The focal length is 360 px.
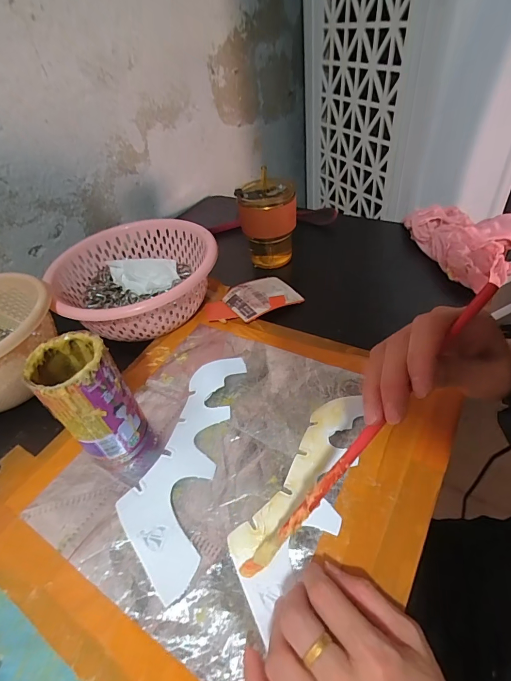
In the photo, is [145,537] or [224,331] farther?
[224,331]

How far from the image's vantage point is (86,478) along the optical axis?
349 millimetres

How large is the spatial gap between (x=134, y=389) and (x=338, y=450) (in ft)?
0.80

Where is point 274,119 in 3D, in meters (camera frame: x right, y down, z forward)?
(0.044, -0.524, 0.856)

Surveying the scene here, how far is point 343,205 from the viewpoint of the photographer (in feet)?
2.92

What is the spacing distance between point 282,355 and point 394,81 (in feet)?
1.81

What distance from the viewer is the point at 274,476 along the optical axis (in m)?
0.33

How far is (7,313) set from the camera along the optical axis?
0.48 metres

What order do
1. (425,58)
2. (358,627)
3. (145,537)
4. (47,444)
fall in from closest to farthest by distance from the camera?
1. (358,627)
2. (145,537)
3. (47,444)
4. (425,58)

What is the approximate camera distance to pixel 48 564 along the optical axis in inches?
11.50

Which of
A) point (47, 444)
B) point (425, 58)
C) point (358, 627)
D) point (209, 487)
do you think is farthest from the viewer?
point (425, 58)

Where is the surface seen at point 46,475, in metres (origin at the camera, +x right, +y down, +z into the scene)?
(-0.208, 0.135, 0.359)

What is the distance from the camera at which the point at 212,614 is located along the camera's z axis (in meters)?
0.26

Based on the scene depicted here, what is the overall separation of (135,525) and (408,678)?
0.21 m

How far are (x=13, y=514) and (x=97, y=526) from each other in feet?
0.28

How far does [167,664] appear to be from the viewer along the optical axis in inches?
9.42

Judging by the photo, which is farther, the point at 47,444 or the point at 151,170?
the point at 151,170

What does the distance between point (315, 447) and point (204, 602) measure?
150mm

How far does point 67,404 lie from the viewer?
0.958ft

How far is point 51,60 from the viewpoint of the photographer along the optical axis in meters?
0.49

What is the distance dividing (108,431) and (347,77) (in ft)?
2.49

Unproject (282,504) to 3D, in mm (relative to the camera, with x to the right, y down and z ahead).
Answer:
(23, 138, 303)

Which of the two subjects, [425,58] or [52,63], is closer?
[52,63]
